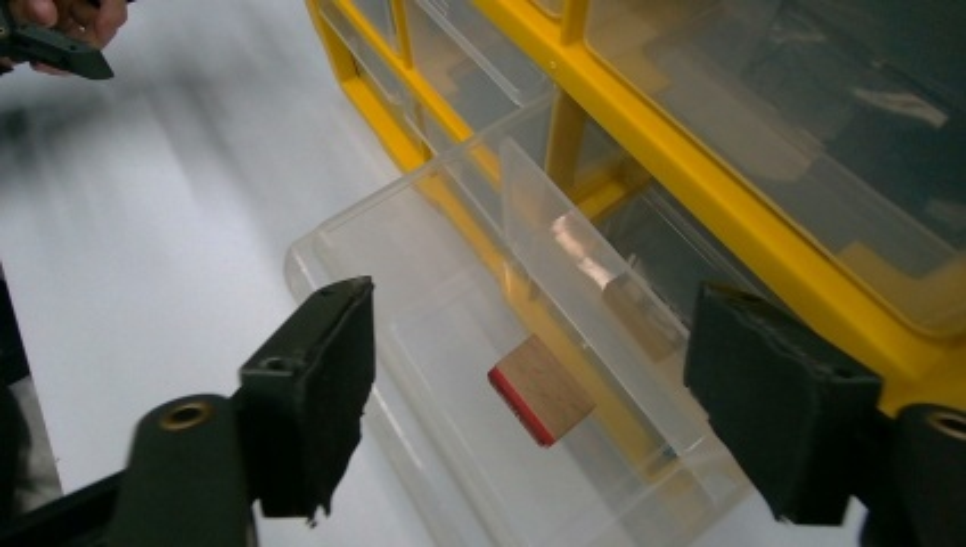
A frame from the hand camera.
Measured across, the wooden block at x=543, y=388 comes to 24 mm.
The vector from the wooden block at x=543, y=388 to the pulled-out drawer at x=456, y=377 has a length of 150 mm.
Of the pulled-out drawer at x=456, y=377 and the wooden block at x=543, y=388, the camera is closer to the wooden block.
